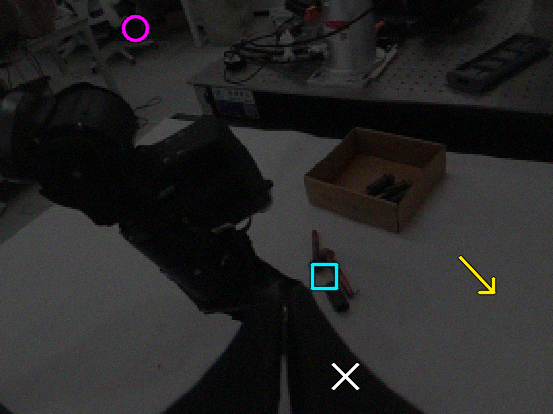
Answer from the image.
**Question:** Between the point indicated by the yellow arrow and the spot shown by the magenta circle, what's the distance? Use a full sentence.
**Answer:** In the real scene, the point indicated by the yellow arrow and the spot shown by the magenta circle are separated by 4.605 metres, point to point.

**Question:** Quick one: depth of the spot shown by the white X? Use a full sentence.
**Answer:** Along the camera's viewing axis, the spot shown by the white X is 0.072 metres out.

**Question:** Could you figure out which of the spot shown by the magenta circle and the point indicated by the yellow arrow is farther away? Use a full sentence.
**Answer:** Between the spot shown by the magenta circle and the point indicated by the yellow arrow, the object deeper in the scene is the spot shown by the magenta circle.

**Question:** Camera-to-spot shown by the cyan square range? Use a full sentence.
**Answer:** From where the picture was taken, the spot shown by the cyan square is about 0.524 metres away.

